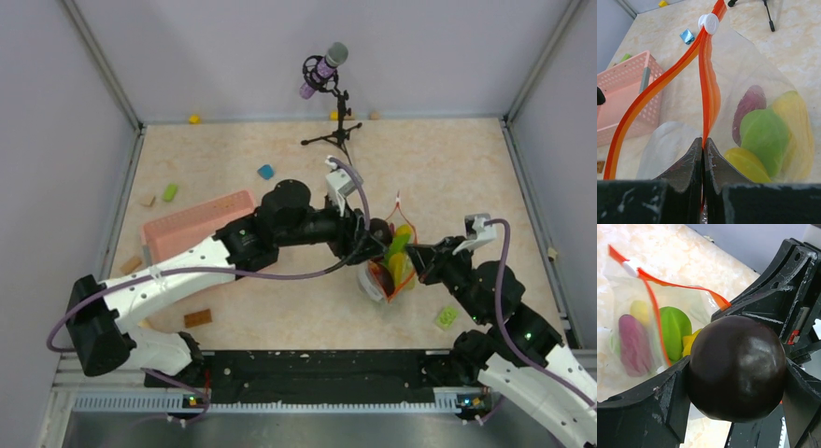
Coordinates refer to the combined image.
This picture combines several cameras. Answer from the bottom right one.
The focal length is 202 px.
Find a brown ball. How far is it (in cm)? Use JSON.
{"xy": [736, 367], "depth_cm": 10.2}
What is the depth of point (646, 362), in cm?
26.8
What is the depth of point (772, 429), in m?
0.443
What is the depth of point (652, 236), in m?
0.507
